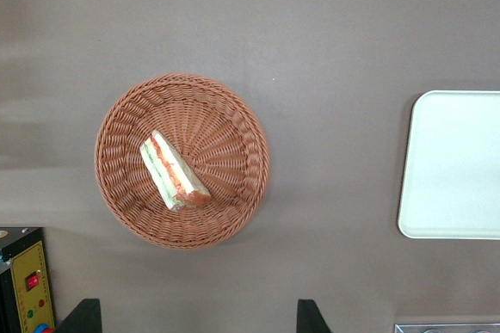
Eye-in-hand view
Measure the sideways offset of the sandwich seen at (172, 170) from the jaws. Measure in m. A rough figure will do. 0.07 meters left
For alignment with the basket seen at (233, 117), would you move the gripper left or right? Right
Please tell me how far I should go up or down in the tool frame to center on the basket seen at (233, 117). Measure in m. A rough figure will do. 0.12 meters up
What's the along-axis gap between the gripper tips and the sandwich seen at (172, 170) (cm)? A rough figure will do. 36 centimeters
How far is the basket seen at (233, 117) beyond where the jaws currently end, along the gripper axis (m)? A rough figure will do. 0.43 meters
